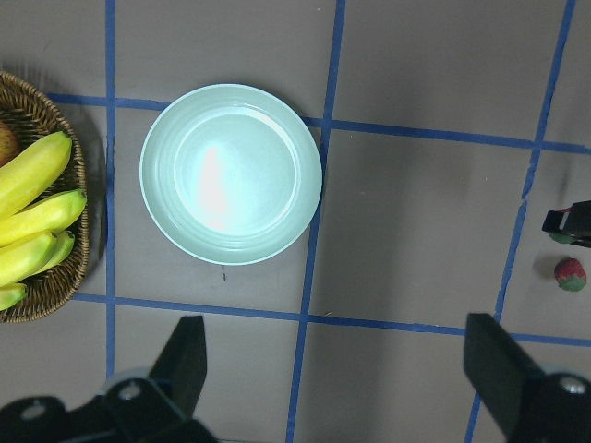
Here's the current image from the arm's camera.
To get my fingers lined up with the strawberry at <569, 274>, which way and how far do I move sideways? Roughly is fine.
Right 29 cm.
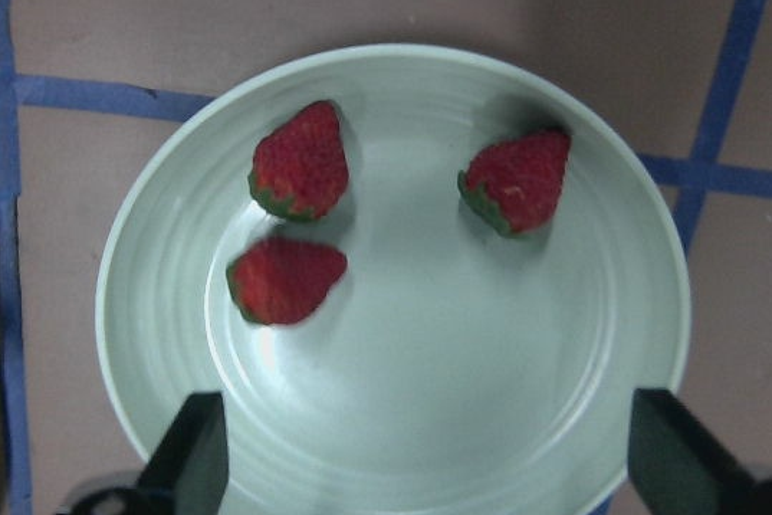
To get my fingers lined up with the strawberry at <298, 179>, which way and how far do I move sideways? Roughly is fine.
Left 4 cm.
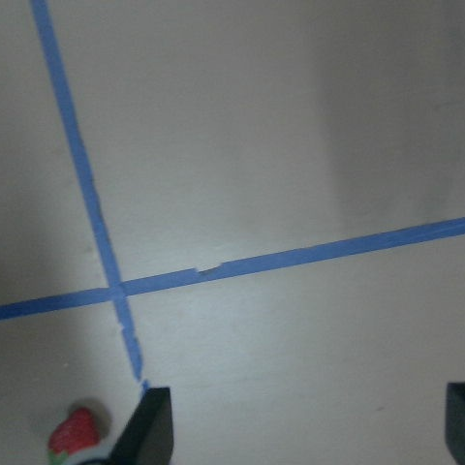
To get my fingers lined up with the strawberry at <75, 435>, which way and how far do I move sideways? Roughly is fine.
Left 14 cm.
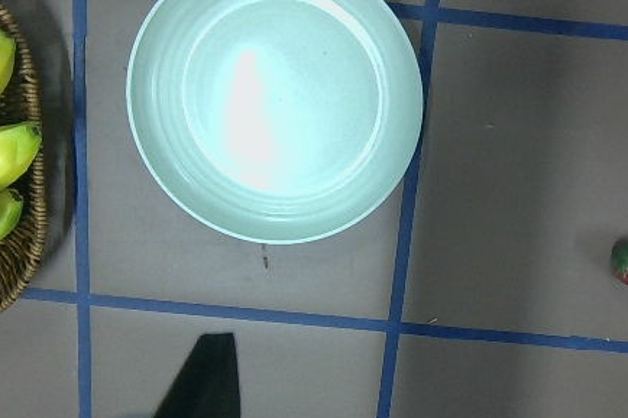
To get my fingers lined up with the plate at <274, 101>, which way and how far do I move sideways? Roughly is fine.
Left 10 cm.
